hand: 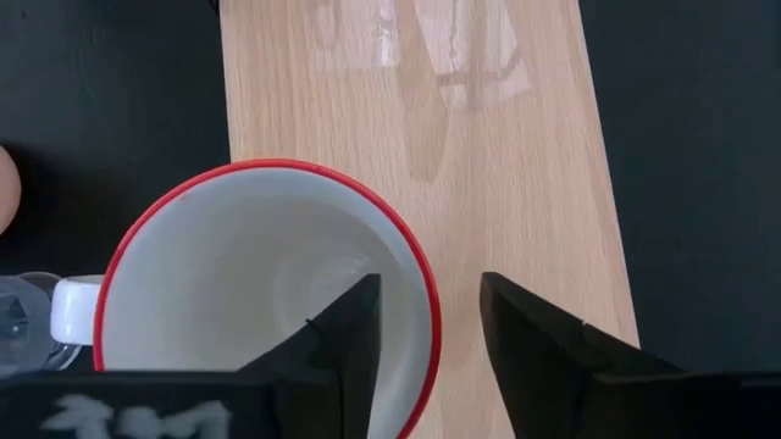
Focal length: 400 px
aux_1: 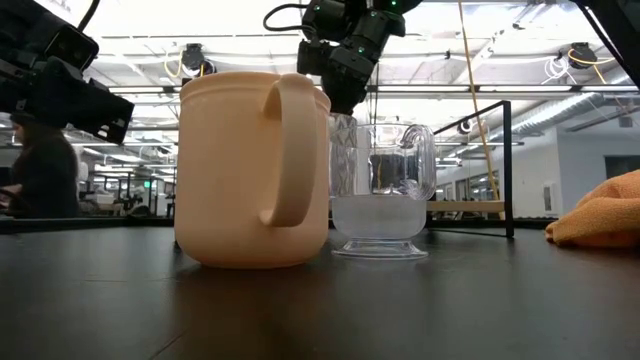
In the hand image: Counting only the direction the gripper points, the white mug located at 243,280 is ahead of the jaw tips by 25 millimeters.
